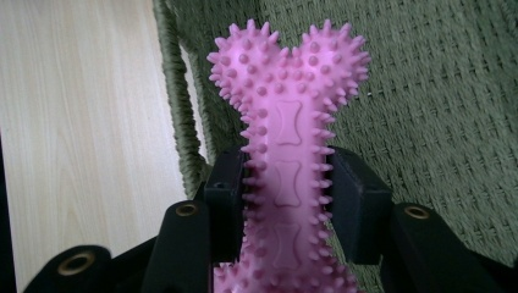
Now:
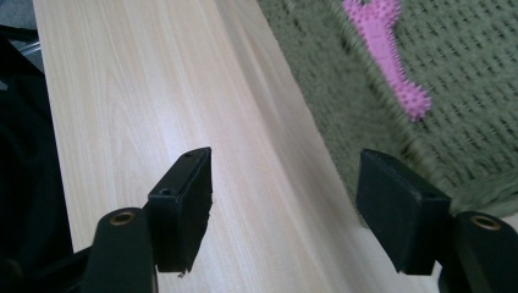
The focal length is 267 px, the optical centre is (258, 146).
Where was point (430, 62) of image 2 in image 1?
hidden
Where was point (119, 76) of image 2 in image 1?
[69, 140]
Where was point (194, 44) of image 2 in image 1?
[144, 117]
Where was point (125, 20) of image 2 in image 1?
[79, 73]
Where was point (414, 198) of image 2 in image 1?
on the gripper
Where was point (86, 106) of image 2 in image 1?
[37, 167]
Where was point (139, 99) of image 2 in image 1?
[87, 170]
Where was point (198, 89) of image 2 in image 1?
[142, 171]
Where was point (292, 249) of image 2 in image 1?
out of view
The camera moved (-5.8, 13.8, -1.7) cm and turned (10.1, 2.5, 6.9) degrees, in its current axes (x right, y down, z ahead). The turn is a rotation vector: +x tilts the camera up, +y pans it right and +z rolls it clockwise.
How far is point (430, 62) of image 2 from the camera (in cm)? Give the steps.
Same point in image 1: hidden, so can't triangulate
Estimated depth ≈ 23.3 cm
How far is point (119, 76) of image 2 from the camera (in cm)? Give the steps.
Same point in image 1: (69, 140)
Lens distortion: small
Without the rotation = (69, 140) rotated by (-10.1, -2.5, -6.9) degrees = (51, 213)
Shift in y = 213 - 76 = 137 px
Pixels from centre = 213 - 146 = 67 px
Depth = (focal length * move down - pixels from centre * move ahead) / shift = (267 * 13.8 - 67 * (-1.7)) / 137 = (3684.6 - (-113.9)) / 137 = 3798.5 / 137 = 27.7 cm
